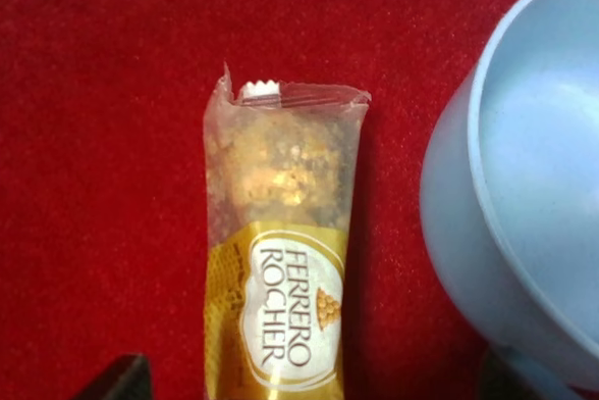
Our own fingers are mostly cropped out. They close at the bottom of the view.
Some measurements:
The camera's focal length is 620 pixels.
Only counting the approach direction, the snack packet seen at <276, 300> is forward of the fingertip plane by 0.03 metres.
